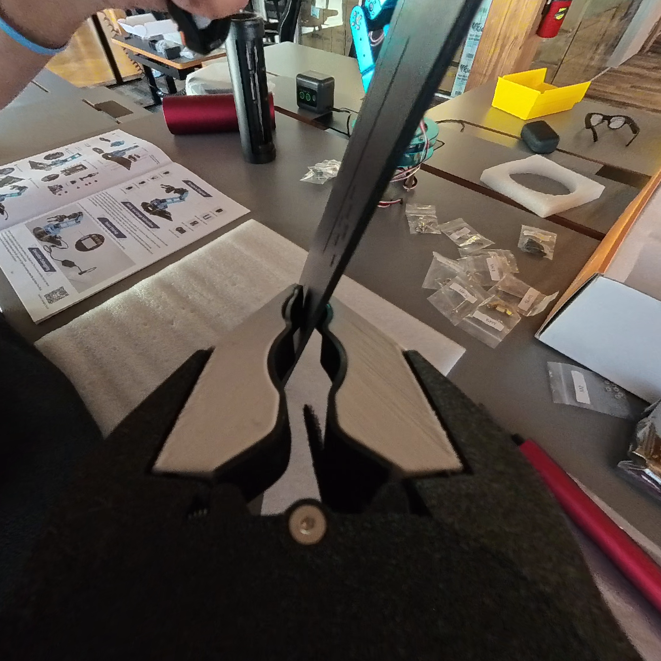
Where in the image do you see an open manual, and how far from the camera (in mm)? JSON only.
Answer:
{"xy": [87, 212], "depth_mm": 425}

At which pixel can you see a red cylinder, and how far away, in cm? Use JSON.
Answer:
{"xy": [211, 112], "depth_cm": 56.1}

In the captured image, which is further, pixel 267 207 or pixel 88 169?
pixel 88 169

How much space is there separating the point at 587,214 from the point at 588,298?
274mm

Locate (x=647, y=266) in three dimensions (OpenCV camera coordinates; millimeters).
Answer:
(293, -60, 315)

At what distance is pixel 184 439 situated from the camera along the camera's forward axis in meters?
0.068

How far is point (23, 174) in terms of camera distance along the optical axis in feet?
1.563

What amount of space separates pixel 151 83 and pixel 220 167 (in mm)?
3689

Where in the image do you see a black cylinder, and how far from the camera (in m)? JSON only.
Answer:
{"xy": [254, 89], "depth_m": 0.447}

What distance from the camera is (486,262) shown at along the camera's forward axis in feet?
1.257

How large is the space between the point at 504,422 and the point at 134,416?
0.281 metres

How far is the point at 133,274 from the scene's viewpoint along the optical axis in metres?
0.361

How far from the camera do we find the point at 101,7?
17.9 centimetres

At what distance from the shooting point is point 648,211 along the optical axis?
1.126 feet

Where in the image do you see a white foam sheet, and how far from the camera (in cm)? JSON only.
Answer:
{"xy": [178, 311], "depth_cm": 32.7}

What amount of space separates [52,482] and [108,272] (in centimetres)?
25.9

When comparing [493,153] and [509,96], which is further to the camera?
[509,96]

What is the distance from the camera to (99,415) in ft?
0.843

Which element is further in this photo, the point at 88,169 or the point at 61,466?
the point at 88,169

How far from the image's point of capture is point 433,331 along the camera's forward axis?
1.064ft

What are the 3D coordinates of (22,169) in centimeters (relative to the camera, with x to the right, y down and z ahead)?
(-51.7, -27.0, 49.2)
